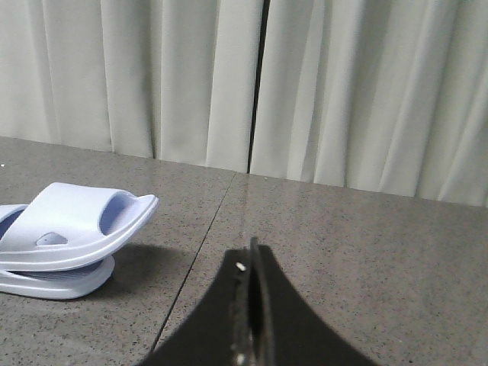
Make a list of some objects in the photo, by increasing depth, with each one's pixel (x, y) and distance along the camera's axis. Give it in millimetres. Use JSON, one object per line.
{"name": "white plastic object", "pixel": [66, 226], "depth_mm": 368}
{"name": "white plastic object", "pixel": [74, 284], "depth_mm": 383}
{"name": "white curtain", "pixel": [391, 96], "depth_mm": 680}

